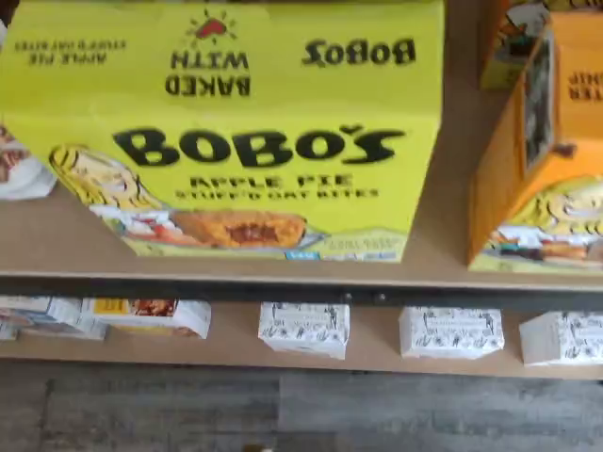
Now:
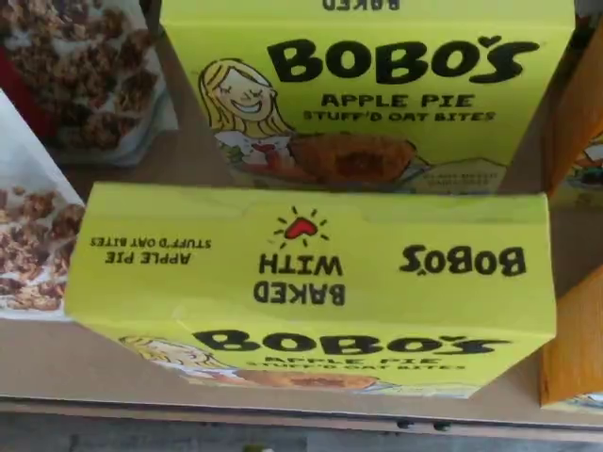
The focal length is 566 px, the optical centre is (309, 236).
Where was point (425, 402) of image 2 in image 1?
[359, 265]
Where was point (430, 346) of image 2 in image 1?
[334, 145]
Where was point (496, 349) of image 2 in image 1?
[395, 149]
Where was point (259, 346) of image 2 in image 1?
[178, 153]
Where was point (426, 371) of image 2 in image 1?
[345, 201]
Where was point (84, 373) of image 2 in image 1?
[34, 247]
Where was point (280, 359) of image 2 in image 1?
[204, 181]
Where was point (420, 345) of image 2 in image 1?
[325, 144]
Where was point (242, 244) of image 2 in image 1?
[155, 44]
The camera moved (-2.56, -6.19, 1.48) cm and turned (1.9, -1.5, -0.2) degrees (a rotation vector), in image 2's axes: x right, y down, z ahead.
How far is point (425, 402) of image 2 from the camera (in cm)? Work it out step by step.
Same point in image 1: (359, 265)
Lens distortion: small
Without the rotation = (359, 265) rotated by (-1.9, 1.5, 0.2) degrees = (374, 284)
Shift in y = 284 - 402 = -118 px
Pixels from centre = 284 - 236 = 48 px
Depth = (focal length · move down - pixels from centre · move ahead) / shift = (566 · (-6.19) - 48 · 1.48) / (-118) = (-3503.54 - 71.04) / (-118) = -3574.58 / (-118) = 30.3 cm
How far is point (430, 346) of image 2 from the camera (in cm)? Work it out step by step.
Same point in image 1: (334, 145)
Lens distortion: small
Without the rotation = (334, 145) rotated by (-1.9, 1.5, 0.2) degrees = (349, 164)
Shift in y = 164 - 346 = -182 px
Pixels from centre = 164 - 236 = -72 px
Depth = (focal length · move down - pixels from centre · move ahead) / shift = (566 · (-6.19) - (-72) · 1.48) / (-182) = (-3503.54 - (-106.56)) / (-182) = -3396.98 / (-182) = 18.7 cm
